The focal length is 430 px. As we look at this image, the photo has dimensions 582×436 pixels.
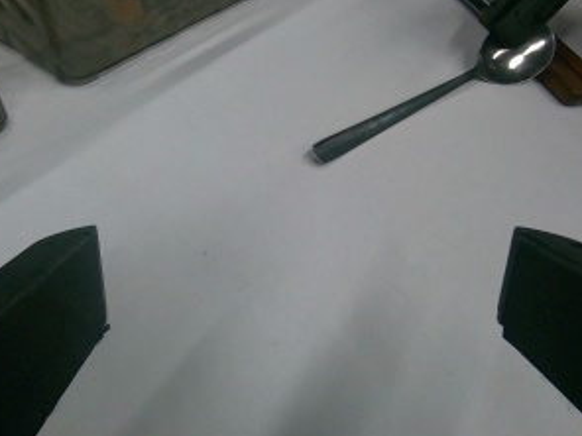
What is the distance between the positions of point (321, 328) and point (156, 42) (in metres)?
0.171

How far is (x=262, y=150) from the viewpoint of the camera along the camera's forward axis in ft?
0.614

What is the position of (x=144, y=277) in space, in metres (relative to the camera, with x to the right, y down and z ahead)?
(-0.049, 0.020, 0.140)

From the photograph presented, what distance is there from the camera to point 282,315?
0.466 ft

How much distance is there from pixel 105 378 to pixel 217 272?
4.8 cm

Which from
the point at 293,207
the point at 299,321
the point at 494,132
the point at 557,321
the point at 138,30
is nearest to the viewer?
the point at 557,321

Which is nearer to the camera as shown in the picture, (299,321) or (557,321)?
(557,321)

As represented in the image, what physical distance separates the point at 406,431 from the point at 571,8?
364 mm

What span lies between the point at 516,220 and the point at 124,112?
0.582 ft

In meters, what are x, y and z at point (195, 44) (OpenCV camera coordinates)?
(-0.052, -0.095, 0.228)

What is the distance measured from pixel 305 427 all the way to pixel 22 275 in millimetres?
89

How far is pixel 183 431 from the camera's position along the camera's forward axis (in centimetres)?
11.5

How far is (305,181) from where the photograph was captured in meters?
0.181

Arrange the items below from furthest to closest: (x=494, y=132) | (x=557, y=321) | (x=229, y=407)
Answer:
(x=494, y=132)
(x=229, y=407)
(x=557, y=321)

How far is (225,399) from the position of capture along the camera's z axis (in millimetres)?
122

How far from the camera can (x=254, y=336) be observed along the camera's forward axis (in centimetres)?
13.6

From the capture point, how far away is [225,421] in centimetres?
11.9

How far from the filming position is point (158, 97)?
0.644 ft

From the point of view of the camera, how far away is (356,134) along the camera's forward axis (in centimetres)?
20.1

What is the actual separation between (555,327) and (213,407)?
88mm

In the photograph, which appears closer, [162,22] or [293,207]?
[293,207]

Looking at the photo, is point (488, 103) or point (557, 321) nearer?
point (557, 321)

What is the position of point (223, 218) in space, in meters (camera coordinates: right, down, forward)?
(-0.026, 0.000, 0.161)
